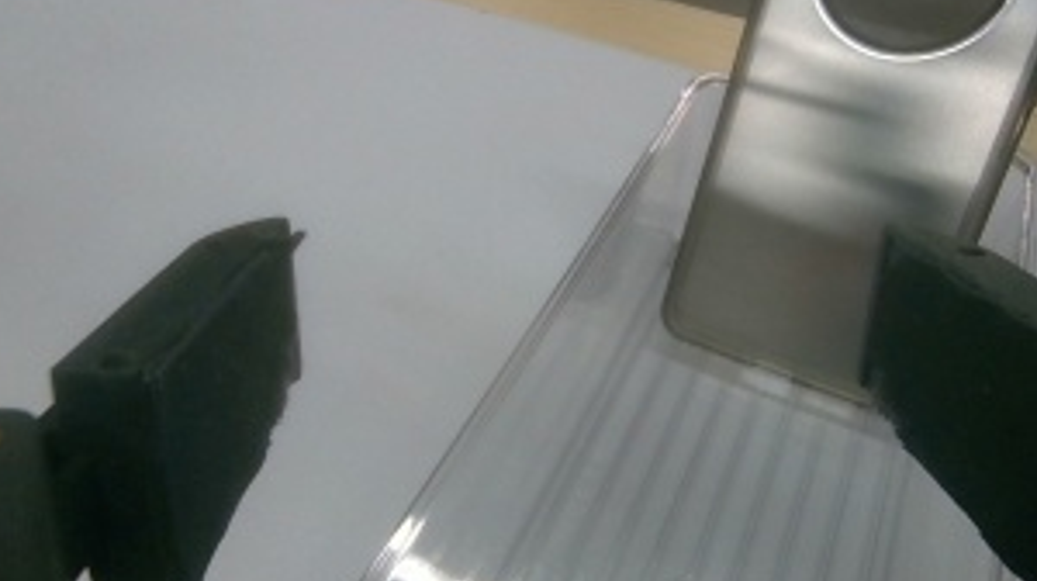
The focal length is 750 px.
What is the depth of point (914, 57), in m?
0.21
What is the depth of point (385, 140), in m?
0.34
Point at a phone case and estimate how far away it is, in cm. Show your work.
Pixel: (869, 119)
Edge pixels: (743, 34), (1021, 130)
Size in pixels = √((1021 − 743)² + (130 − 34)²) = 294 px
Actual size ≈ 8.0 cm
Depth = focal length × actual size / size in pixels = 750 × 8.0 / 294 = 20.4 cm
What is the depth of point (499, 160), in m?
0.33
